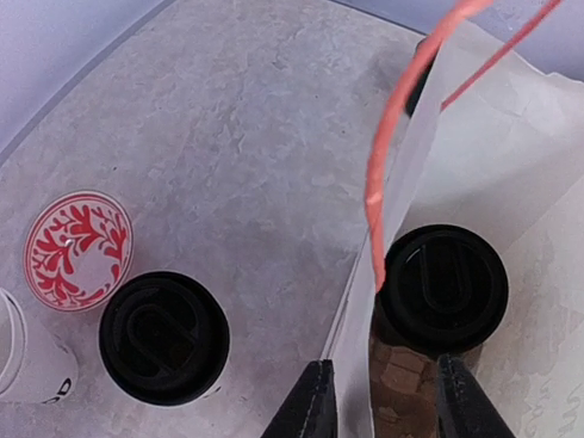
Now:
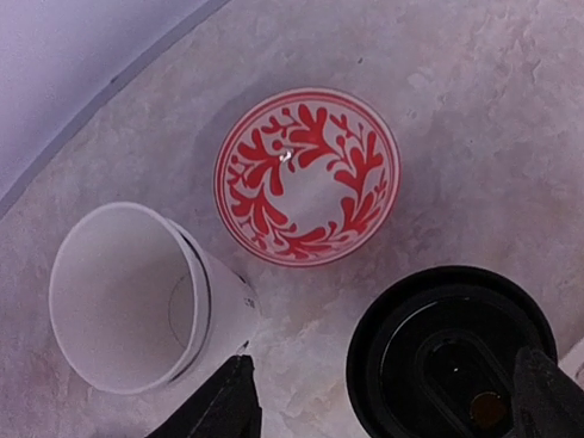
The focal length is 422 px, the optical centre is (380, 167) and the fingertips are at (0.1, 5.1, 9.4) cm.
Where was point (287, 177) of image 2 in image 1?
[74, 260]
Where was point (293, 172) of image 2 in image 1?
[78, 256]
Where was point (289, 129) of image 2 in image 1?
[68, 225]
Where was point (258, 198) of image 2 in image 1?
[57, 277]
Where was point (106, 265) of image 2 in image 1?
out of view
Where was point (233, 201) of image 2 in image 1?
[38, 279]
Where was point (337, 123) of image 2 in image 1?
[97, 214]
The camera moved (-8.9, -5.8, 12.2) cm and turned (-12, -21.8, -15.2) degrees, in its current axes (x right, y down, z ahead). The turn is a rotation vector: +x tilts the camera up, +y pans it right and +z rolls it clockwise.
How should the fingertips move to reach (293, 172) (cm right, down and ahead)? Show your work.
In image 1: (78, 256)
Lens distortion: large, but it has little effect on this depth
Without the rotation = (78, 256) rotated by (12, 21.8, 15.2) degrees = (277, 110)
Parallax in y = 110 − 172 = -62 px
Pixels from centre = 110 − 167 = -57 px
Depth = (focal length × move down − pixels from centre × move ahead) ÷ parallax = (422 × (-5.8) − (-57) × 12.2) ÷ (-62) = (-2447.6 − (-695.4)) ÷ (-62) = -1752.2 ÷ (-62) = 28.3 cm
Right of the camera = (x − centre x) × depth ÷ focal length = (293 − 380) × 28.3 ÷ 422 = -5.8 cm
Down from the camera = (y − centre y) × depth ÷ focal length = (172 − 167) × 28.3 ÷ 422 = 0.3 cm
From the fingertips = (right, down, depth) − fingertips = (-5.8, 0.3, 28.3) − (0.1, 5.1, 9.4) = (-5.9, -4.8, 18.9) cm
Would the fingertips close on that exact spot? no
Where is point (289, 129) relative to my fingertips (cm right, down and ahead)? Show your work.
In image 1: (68, 225)
Lens distortion: too large to triangulate
Estimated depth ≈ 28.7 cm
Right of the camera ≈ -6.3 cm
Down from the camera ≈ -2.7 cm
From the fingertips = (right, down, depth) − fingertips = (-6.3, -2.7, 28.7) − (0.1, 5.1, 9.4) = (-6.4, -7.8, 19.3) cm
Would the fingertips close on that exact spot? no
